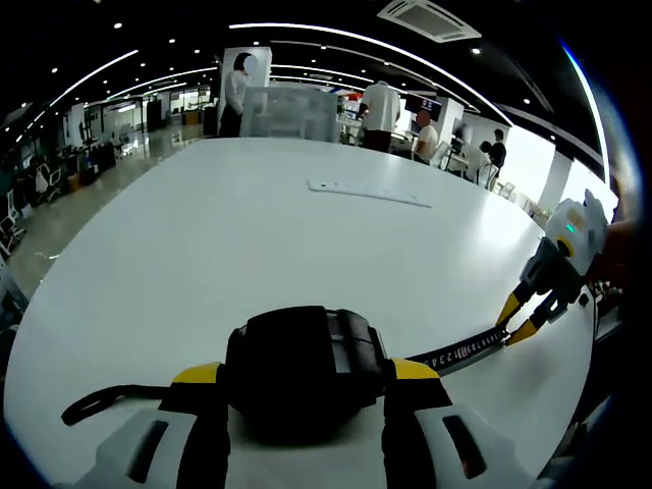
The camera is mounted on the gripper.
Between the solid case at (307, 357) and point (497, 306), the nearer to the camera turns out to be the solid case at (307, 357).
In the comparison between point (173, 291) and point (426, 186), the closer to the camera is point (173, 291).
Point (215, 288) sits 18.5 centimeters from the camera.
